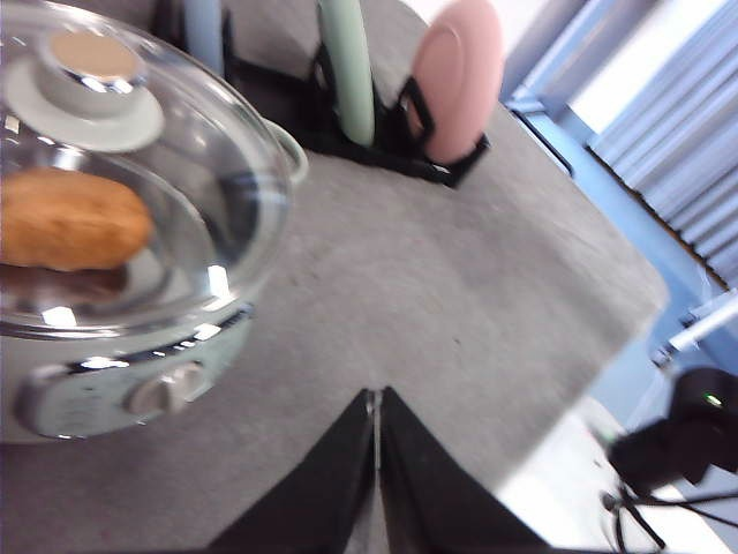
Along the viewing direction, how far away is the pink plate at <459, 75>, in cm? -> Around 60.0 cm.
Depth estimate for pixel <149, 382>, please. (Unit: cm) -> It's roughly 26.7 cm from the lens.
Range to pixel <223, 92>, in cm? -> 37.4 cm from the camera.
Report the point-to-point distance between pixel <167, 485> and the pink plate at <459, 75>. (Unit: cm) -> About 50.1 cm apart.
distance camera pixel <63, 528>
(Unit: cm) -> Its depth is about 29.5 cm.
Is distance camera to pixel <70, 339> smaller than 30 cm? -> yep
